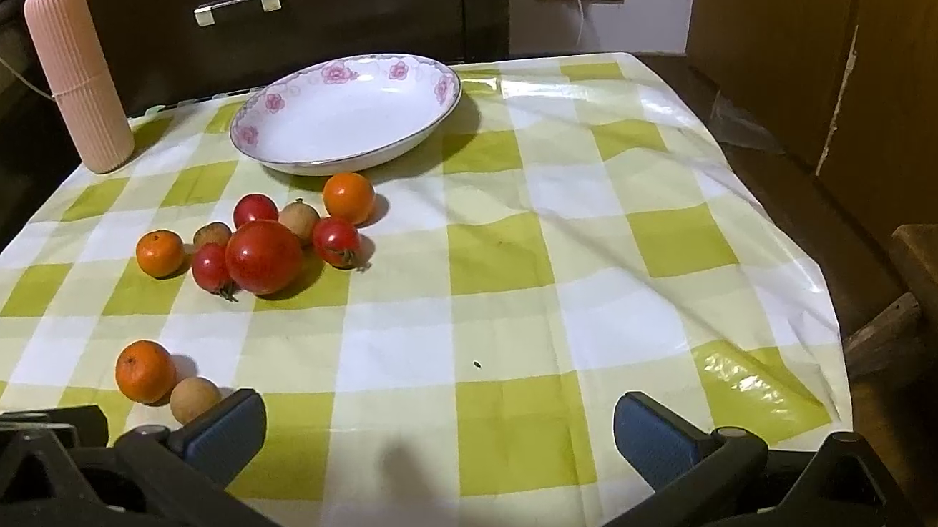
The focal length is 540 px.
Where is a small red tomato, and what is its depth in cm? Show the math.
Location: (333, 238)
Edges: (336, 217), (336, 267)
Size in pixels = 267 − 217 = 50 px
True size ≈ 2.9 cm
Depth = focal length × true size / size in pixels = 540 × 2.9 / 50 = 31.3 cm
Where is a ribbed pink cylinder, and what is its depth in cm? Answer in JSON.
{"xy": [59, 18], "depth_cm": 32.8}
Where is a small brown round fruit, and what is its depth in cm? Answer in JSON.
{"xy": [194, 393], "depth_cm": 22.7}
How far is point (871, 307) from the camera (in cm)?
52.4
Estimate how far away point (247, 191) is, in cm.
38.1
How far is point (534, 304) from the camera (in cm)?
27.3
